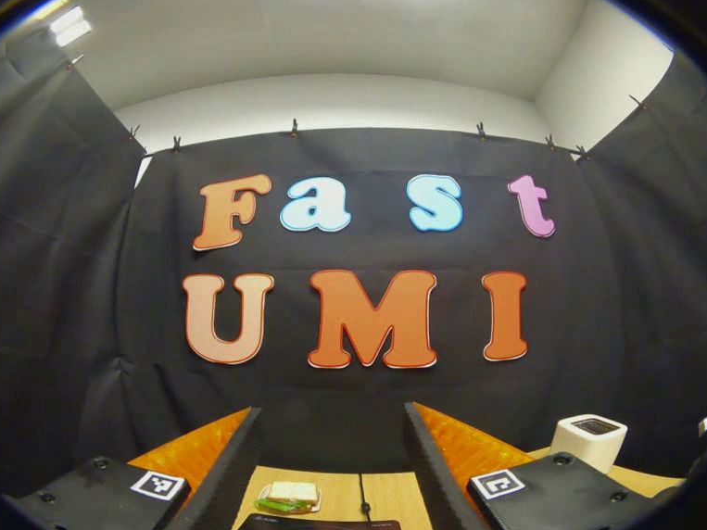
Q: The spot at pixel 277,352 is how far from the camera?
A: 818 mm
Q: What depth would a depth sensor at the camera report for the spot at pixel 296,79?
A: 2137 mm
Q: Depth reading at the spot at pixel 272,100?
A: 2016 mm
